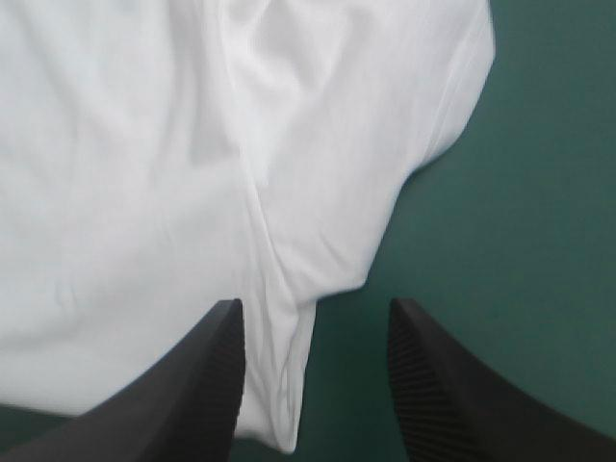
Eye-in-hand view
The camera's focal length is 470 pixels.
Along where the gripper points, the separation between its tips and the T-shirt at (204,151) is 13 centimeters.
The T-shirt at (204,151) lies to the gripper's left.
